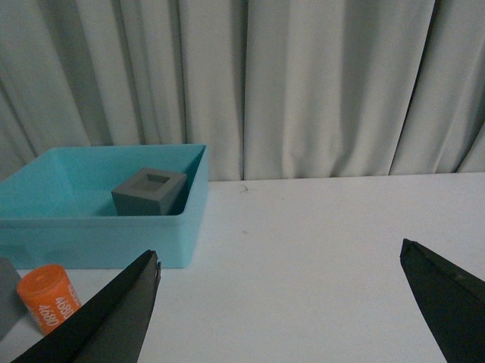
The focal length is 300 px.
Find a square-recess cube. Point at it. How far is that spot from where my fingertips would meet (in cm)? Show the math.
Where the fingertips would meet: pixel (266, 252), depth: about 10.0 cm
Square-recess cube: pixel (150, 190), depth: about 49.7 cm
Forward = object depth - fingertip depth = 49.7 - 10.0 = 39.7 cm
Right of the fingertips: about -16.0 cm
Down from the fingertips: about -1.3 cm
Distance = sqrt(forward^2 + right^2 + down^2) = sqrt(39.7^2 + (-16.0)^2 + (-1.3)^2) = 42.8 cm
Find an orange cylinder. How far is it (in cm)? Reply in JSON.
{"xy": [48, 299], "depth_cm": 32.3}
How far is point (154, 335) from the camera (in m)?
0.362
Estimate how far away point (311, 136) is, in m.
0.625
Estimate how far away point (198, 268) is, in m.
0.453
